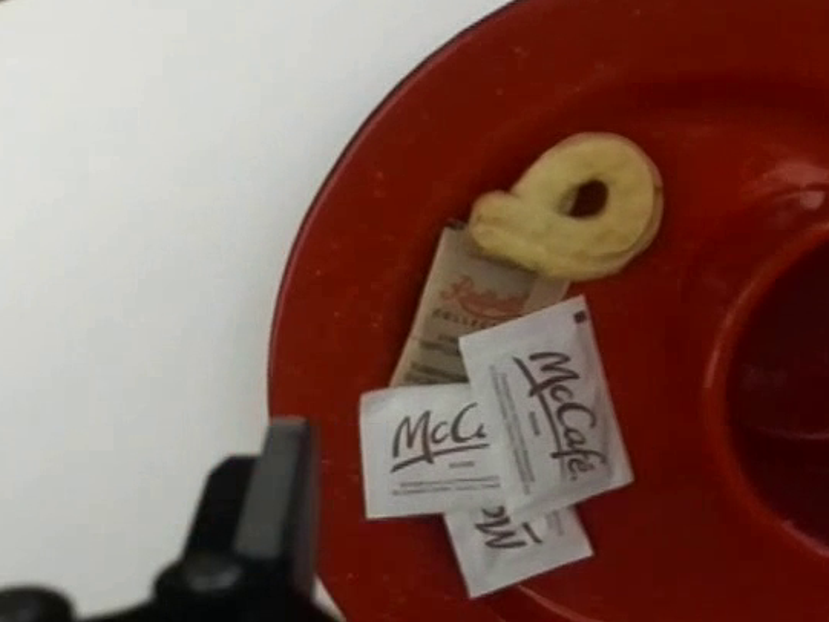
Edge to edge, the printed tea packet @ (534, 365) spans 3.8 cm.
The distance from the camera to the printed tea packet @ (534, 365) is 34.3 cm.
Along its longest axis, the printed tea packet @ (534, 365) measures 6.0 cm.
